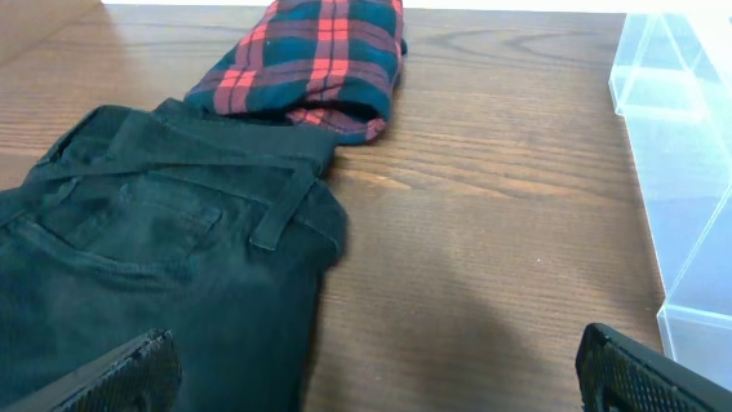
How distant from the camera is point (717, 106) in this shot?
191 millimetres

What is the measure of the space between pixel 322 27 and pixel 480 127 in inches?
6.79

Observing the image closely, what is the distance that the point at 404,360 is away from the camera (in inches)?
8.96

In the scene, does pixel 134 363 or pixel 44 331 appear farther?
pixel 44 331

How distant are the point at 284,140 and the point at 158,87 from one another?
24.5 centimetres

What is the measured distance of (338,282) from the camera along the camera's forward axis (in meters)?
0.264

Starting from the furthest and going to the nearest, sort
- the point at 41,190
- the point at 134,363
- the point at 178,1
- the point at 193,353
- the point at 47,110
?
the point at 178,1 → the point at 47,110 → the point at 41,190 → the point at 193,353 → the point at 134,363

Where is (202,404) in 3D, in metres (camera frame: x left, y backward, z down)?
(0.067, -0.173, 0.082)

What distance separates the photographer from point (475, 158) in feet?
1.113

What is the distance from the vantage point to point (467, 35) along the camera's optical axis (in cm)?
49.2

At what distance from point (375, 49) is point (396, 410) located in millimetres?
282

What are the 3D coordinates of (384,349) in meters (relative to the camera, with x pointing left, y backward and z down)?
(-0.010, -0.233, 0.079)

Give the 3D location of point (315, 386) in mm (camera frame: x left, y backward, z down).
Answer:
(26, -221, 95)

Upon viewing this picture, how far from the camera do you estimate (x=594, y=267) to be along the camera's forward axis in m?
0.262

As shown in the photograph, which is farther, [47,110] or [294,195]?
[47,110]

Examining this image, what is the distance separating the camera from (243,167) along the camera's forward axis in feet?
0.858

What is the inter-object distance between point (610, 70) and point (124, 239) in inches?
18.06

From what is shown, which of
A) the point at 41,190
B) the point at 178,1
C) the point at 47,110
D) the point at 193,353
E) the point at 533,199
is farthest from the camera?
the point at 178,1

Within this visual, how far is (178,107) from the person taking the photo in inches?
12.46

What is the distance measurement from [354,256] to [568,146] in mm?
205

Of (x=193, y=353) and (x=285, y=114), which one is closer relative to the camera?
(x=193, y=353)

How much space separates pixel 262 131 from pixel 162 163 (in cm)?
6.8

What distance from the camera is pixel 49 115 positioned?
416 mm
